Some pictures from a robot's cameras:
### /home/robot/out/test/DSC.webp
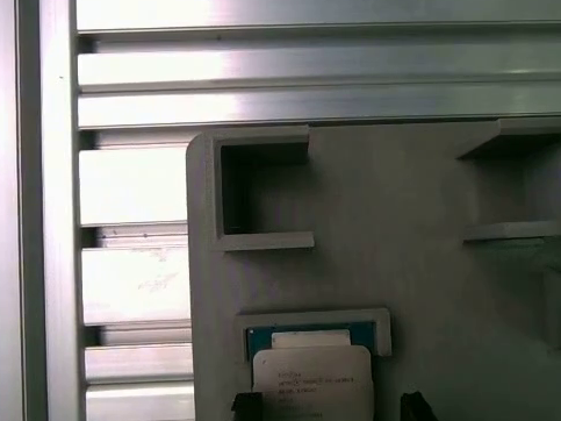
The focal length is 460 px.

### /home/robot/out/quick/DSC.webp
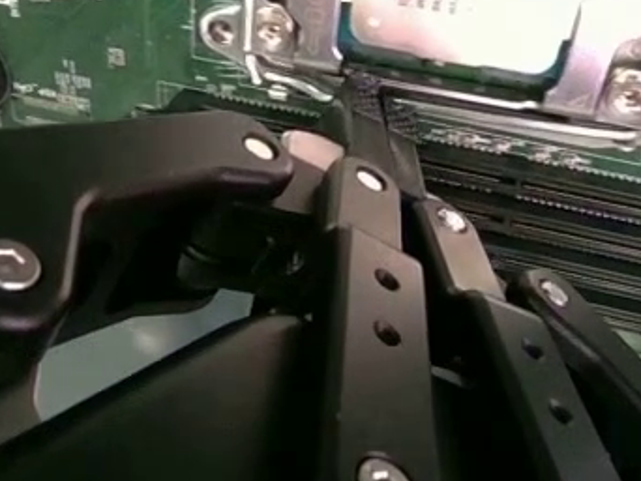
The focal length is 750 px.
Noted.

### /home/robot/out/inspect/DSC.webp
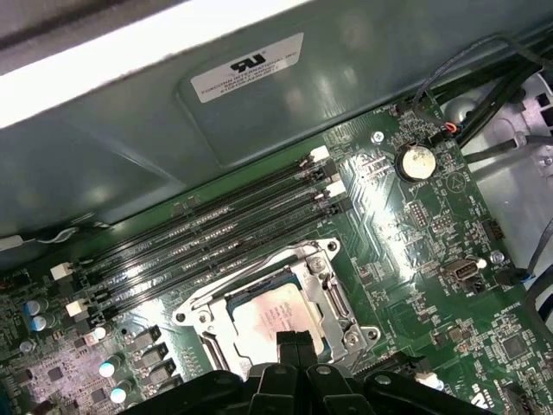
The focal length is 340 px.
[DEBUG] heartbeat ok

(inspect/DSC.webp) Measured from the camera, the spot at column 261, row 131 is 0.154 m away.
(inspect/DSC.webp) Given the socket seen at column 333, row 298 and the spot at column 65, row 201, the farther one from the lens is the socket seen at column 333, row 298.
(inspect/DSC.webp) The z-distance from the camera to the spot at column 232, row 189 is 0.195 m.
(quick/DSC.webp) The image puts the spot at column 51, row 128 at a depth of 0.091 m.
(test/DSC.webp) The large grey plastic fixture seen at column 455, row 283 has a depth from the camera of 0.179 m.
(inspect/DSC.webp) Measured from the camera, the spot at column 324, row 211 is 0.193 m away.
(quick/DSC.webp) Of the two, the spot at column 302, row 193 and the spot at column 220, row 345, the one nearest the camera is the spot at column 220, row 345.
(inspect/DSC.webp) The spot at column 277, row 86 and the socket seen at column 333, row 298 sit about 0.124 m from each other.
